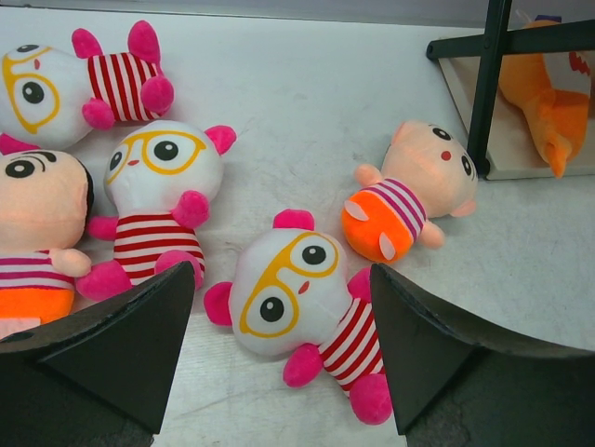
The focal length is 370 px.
| the peach-headed striped doll at (426, 179) left/right of gripper | Right |
| forward gap from fingertips along the approach axis to the peach-headed striped doll at (426, 179) | 19 centimetres |
